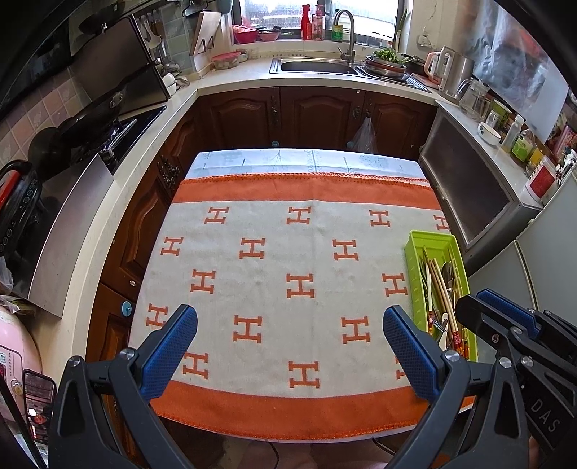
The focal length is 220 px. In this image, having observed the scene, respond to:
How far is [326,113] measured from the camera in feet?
2.79

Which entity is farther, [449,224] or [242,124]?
[242,124]

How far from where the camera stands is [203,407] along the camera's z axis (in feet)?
0.86

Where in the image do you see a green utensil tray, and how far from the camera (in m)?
(411, 249), 0.367 m

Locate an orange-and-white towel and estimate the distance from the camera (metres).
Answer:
(281,260), 0.399 metres

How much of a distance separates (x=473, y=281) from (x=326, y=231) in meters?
0.70

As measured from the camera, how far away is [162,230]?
1.446 ft

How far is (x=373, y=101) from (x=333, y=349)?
3.183ft

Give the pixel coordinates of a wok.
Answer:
(90, 123)

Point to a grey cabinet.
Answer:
(476, 195)

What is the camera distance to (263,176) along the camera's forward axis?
51.3 cm

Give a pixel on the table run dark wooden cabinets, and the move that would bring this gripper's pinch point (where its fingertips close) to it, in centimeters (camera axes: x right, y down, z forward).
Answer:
[314, 115], offset (11.9, -60.8, 73.2)

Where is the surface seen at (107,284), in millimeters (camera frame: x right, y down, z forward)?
(-386, 84, 354)

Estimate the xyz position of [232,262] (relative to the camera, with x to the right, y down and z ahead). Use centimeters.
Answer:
(-10.1, 3.1, 39.9)

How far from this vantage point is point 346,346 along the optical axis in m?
0.32

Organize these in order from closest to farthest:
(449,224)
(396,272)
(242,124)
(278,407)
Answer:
(278,407) → (396,272) → (449,224) → (242,124)

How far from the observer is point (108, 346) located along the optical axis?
1.073 feet

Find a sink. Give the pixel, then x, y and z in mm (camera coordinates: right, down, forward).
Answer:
(317, 67), at (165, -971, 917)

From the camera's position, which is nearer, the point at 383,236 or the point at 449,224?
the point at 383,236

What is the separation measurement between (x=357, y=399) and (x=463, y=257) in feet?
2.46

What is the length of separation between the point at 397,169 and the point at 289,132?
0.58m

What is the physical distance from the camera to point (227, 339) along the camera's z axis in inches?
12.83

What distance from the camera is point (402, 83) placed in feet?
2.48
